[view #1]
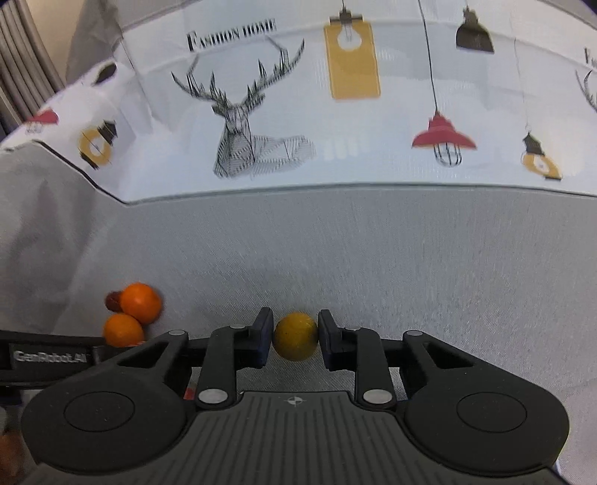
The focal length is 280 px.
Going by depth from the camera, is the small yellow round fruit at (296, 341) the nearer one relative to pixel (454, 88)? Yes.
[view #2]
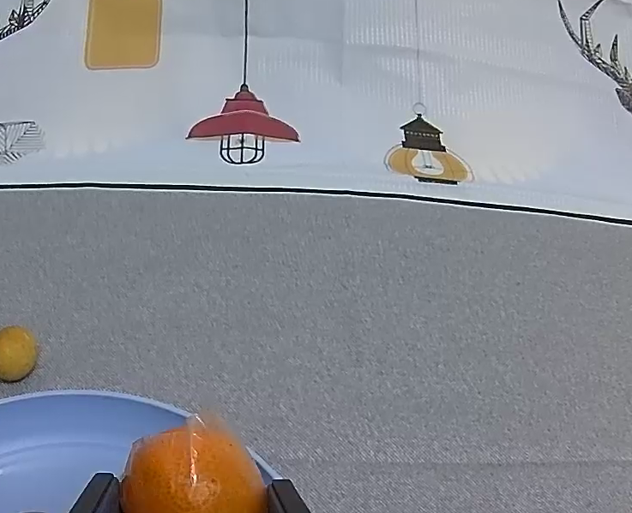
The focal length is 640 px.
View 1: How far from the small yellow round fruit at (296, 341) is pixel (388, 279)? Approx. 11.1 cm.
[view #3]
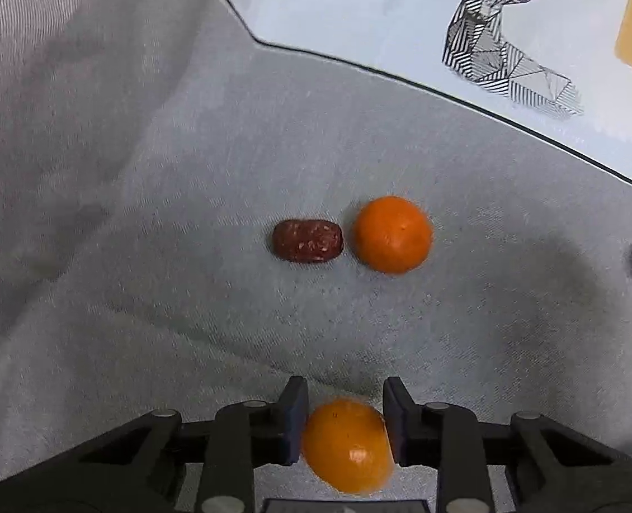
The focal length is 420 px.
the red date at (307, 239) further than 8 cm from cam Yes.
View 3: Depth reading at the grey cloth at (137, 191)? Approx. 21.4 cm.
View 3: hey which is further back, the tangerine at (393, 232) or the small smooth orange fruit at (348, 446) The tangerine.
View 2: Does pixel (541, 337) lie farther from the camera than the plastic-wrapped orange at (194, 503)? Yes.
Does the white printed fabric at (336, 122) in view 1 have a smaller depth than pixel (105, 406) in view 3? No.
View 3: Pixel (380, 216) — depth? Approx. 19.0 cm.
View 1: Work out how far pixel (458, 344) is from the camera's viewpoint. Approx. 16.4 cm.
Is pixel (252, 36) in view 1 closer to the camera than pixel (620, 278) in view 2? Yes.
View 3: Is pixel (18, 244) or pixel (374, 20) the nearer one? Pixel (18, 244).
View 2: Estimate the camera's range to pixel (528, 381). Approx. 32.7 cm.
